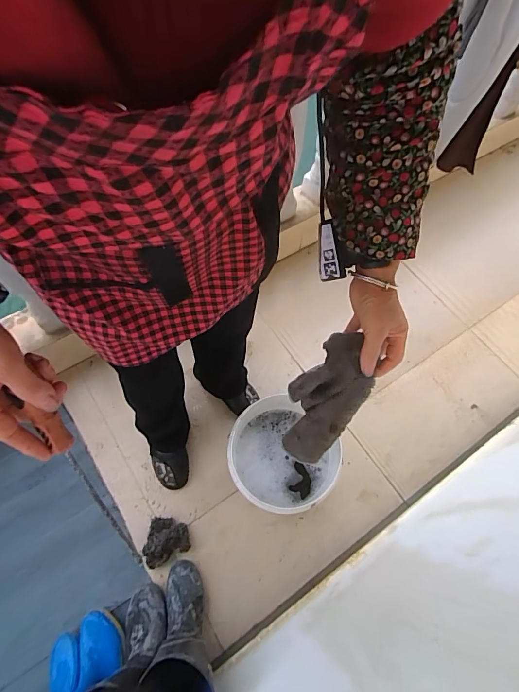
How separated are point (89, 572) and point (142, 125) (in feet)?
3.874

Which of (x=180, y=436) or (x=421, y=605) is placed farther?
(x=180, y=436)

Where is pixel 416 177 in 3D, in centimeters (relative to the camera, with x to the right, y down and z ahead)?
(15.2, -16.2, 37.2)

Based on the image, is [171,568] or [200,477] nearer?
[171,568]

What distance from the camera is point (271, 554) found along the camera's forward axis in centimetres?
103.5

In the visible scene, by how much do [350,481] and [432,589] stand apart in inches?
23.08

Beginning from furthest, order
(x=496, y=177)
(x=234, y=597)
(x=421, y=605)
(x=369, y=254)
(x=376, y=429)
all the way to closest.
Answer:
(x=496, y=177) → (x=376, y=429) → (x=234, y=597) → (x=421, y=605) → (x=369, y=254)

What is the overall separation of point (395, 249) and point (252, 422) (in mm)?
699

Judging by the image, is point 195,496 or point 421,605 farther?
point 195,496

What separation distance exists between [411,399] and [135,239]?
3.905 feet

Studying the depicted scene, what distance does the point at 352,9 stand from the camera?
0.567 feet

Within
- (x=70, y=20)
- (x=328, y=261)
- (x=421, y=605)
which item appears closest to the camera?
(x=70, y=20)

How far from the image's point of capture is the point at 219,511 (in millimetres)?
1109

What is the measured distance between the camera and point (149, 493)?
3.559 feet

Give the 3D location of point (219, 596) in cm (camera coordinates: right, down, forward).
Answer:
(-10.2, 64.6, 99.6)

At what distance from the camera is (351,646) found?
573 mm

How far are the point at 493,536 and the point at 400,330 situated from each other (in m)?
0.386

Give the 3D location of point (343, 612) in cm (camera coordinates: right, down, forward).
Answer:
(15.6, 49.4, 71.6)

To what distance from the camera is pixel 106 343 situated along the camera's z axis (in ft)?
1.920

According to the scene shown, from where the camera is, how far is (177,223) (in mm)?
260

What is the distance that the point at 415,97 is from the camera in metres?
0.321

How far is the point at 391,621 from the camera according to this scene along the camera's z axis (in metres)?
0.556

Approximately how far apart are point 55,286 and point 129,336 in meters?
0.126
